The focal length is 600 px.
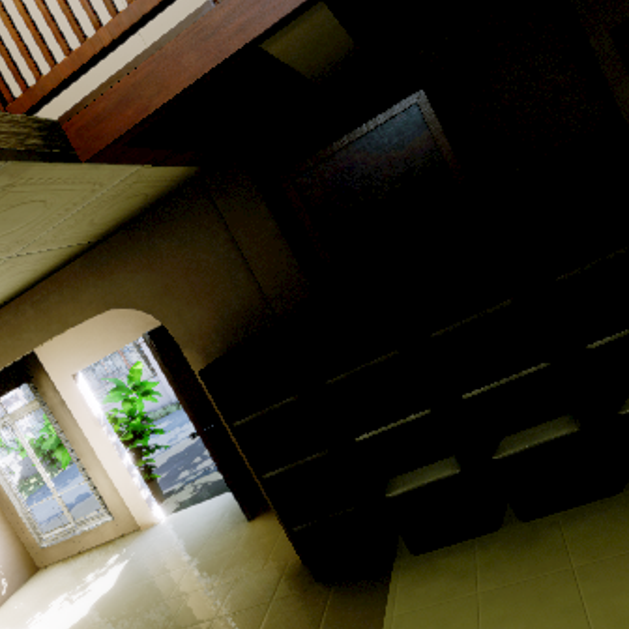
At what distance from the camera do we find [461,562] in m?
3.52

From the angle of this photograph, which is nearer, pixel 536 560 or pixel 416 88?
pixel 536 560

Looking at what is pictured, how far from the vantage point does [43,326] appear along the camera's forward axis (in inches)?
176

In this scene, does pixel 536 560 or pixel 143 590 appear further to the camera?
pixel 143 590

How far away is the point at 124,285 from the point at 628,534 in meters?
3.45

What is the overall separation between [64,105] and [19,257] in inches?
49.2

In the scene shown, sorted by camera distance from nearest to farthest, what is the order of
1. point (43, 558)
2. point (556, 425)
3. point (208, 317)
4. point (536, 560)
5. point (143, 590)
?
point (536, 560), point (556, 425), point (208, 317), point (143, 590), point (43, 558)

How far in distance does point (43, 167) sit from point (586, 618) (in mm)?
3014

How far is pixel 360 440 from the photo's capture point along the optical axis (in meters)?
3.80

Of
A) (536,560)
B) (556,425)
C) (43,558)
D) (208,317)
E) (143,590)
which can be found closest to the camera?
(536,560)

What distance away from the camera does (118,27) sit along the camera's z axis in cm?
237

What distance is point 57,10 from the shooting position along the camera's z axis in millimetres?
3934

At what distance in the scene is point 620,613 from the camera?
8.65 feet

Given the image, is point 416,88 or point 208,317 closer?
point 416,88

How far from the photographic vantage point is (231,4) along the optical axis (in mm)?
2250

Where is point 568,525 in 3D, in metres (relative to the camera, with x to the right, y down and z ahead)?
(1.41, 1.19, 3.39)

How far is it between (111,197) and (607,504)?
3245 mm

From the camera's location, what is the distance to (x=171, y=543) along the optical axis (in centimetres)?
623

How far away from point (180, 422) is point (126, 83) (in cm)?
1476

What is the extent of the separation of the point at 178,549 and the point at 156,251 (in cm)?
340

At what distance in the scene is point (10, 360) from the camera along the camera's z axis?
4614 millimetres

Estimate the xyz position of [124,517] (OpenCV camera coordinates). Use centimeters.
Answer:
(-243, 259, 730)

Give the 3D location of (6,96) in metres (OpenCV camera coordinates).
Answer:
(-1.34, -0.93, 2.56)
